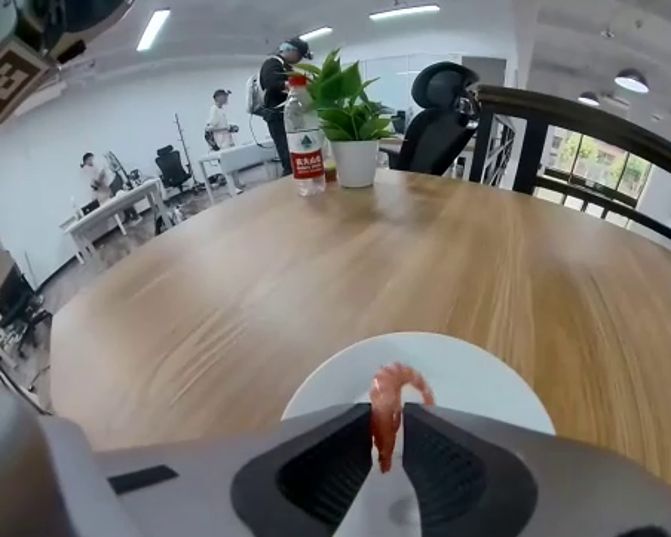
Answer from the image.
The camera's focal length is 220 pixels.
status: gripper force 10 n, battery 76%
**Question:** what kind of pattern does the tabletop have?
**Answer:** it has a streaky wood grain pattern.

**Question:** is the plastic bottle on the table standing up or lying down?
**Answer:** the bottle is standing upright.

**Question:** camera to the round white plate at (486, 374) distance pls
A rough figure will do.
**Answer:** About 12 centimetres.

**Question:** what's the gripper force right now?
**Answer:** 10 n

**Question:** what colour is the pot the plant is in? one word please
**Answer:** white

